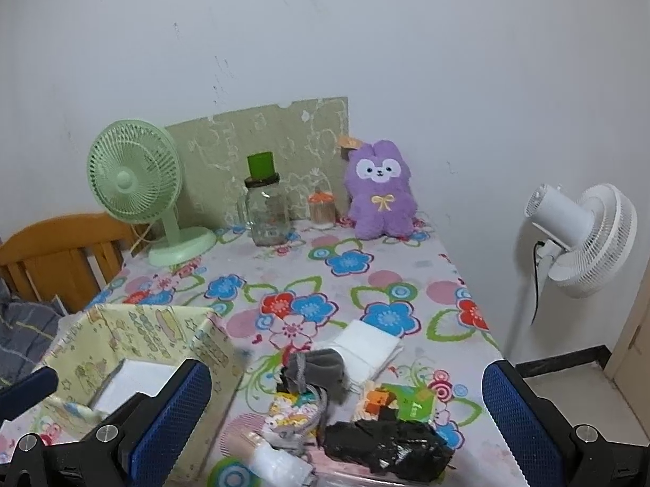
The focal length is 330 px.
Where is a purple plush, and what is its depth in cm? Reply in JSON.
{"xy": [379, 192], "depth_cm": 63.2}
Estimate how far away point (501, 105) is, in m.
0.651
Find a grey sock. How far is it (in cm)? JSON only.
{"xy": [319, 367], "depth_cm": 28.6}
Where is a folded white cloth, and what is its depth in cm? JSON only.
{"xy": [367, 344], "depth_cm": 35.7}
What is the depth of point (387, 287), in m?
0.498
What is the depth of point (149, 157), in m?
0.489
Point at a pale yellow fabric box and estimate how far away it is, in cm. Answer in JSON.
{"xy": [146, 330], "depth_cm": 33.6}
